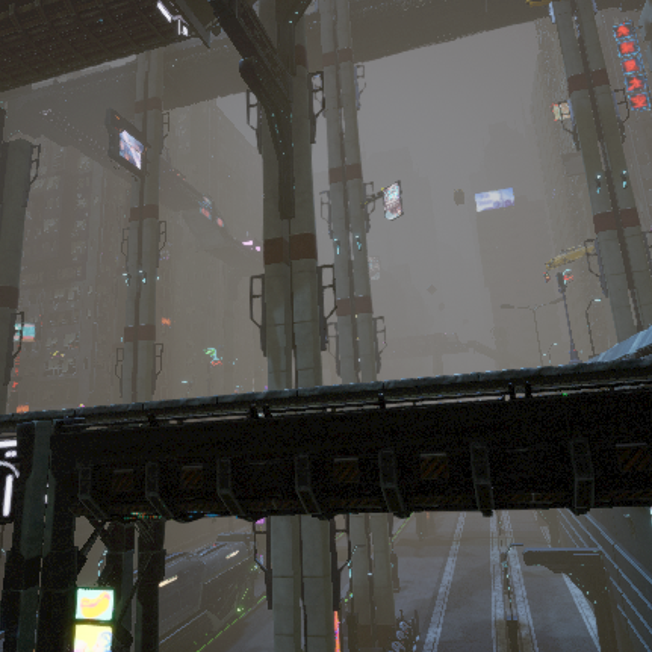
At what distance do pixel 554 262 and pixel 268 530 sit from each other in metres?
35.1

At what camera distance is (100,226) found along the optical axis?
63.2 metres

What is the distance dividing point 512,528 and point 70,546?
165ft

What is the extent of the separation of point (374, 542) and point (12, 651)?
20.6m

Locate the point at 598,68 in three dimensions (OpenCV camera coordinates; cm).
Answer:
(1637, -1543, 2741)

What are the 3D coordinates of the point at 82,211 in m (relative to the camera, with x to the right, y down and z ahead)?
(-31.21, -15.00, 64.33)

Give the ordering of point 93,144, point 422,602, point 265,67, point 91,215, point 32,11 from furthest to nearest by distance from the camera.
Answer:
point 91,215 > point 93,144 > point 422,602 > point 32,11 > point 265,67

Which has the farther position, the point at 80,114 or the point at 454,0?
the point at 80,114

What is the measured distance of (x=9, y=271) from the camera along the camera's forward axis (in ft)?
80.9

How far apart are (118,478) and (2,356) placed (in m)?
19.1

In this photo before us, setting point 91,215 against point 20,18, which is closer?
point 20,18

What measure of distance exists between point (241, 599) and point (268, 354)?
2242cm

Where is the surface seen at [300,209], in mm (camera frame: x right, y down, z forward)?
(-988, -4814, 19820)

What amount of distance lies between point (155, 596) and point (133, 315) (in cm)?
2610

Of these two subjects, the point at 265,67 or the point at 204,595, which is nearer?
the point at 265,67

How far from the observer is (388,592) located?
26.3 meters

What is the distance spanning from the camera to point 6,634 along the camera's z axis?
30.6 feet

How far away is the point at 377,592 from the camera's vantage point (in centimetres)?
2647

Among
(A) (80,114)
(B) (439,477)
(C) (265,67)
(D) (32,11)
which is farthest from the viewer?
(A) (80,114)

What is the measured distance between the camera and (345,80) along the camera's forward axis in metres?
32.7

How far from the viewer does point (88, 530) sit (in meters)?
44.3

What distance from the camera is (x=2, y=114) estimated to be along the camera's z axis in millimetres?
26220

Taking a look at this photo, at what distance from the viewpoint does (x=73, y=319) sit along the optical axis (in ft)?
202
